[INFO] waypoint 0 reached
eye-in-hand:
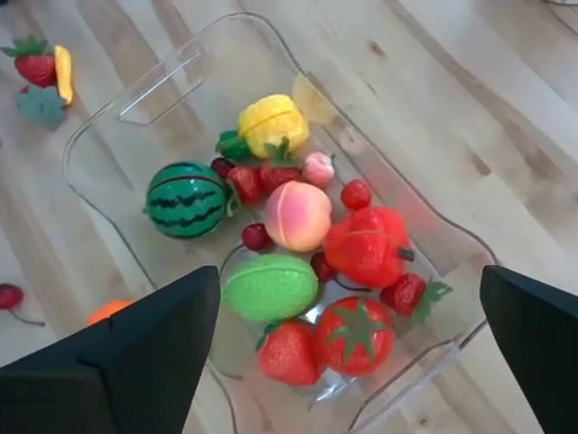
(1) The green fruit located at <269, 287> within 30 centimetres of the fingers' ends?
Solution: Yes
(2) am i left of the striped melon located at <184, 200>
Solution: No
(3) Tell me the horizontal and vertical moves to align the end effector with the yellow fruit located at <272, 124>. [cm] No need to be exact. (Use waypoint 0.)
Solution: 5 centimetres to the left, 1 centimetre up
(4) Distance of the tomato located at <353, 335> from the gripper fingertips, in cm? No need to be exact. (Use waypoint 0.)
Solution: 16 centimetres
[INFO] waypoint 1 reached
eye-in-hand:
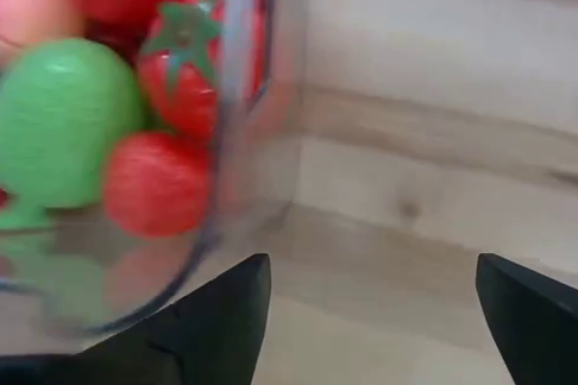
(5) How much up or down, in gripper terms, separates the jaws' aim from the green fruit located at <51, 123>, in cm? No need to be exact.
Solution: 3 centimetres up
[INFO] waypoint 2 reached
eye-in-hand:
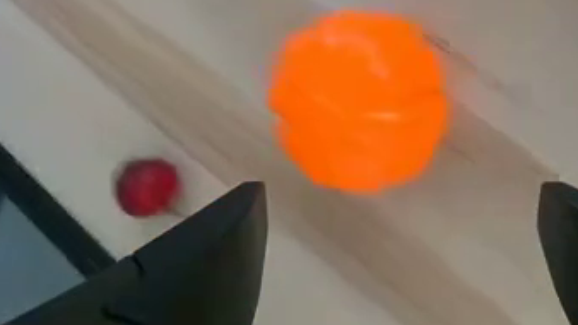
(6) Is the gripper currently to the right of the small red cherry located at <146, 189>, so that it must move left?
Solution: Yes
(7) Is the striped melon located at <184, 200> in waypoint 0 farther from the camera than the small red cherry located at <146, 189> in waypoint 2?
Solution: Yes
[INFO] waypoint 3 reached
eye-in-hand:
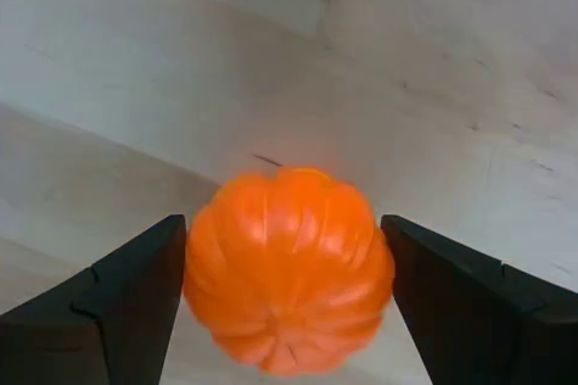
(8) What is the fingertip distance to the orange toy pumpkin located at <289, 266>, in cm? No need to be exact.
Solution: 2 centimetres
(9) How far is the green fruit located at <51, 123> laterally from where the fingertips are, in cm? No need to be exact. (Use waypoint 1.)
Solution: 12 centimetres to the left
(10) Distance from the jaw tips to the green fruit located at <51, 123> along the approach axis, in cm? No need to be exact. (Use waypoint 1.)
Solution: 5 centimetres
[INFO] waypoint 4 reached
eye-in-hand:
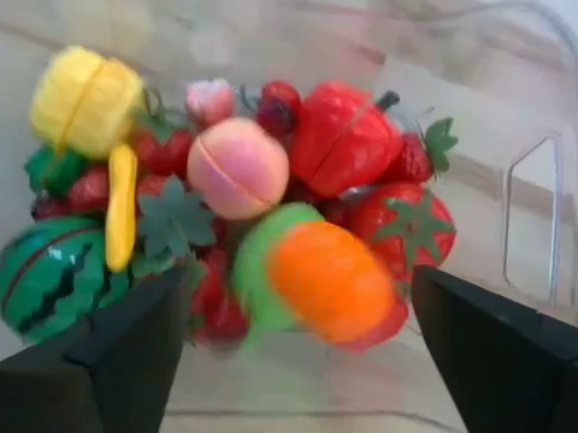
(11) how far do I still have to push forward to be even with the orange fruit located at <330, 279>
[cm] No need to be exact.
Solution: 6 centimetres
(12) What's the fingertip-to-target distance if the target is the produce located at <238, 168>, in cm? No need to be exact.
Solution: 10 centimetres
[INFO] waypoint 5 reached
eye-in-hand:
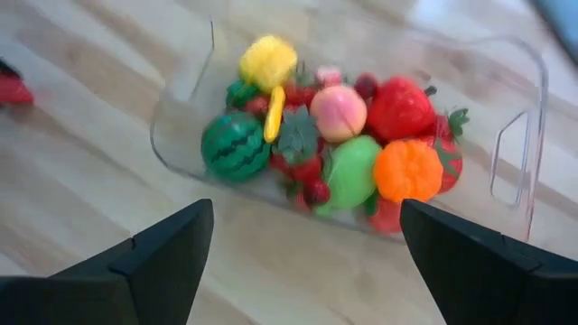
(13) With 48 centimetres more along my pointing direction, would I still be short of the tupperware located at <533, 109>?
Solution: No
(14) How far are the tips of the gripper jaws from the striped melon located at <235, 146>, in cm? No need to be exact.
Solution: 14 centimetres
